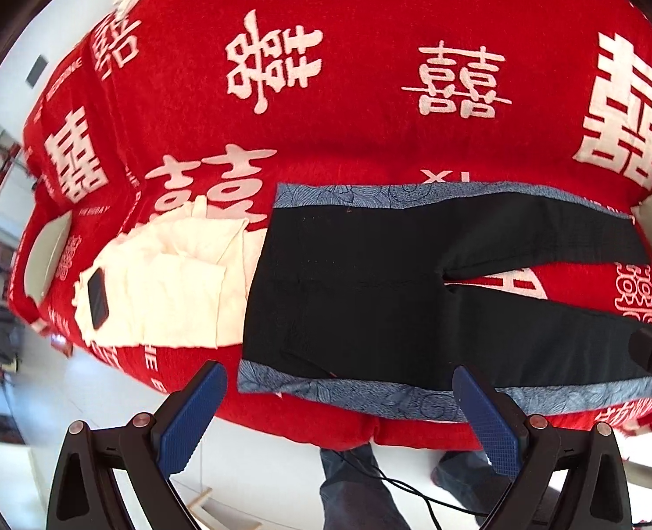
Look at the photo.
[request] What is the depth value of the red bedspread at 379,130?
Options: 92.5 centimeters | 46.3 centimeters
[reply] 46.3 centimeters
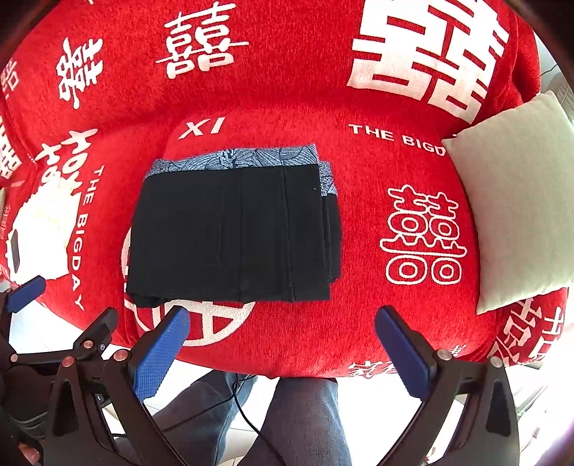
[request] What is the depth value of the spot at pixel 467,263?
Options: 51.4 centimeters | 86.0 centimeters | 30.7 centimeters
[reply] 30.7 centimeters
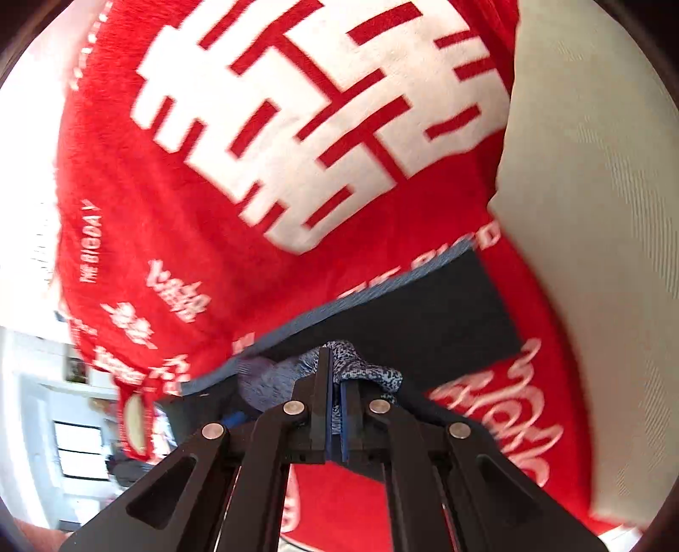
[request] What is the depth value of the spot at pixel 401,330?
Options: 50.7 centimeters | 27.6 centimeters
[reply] 27.6 centimeters
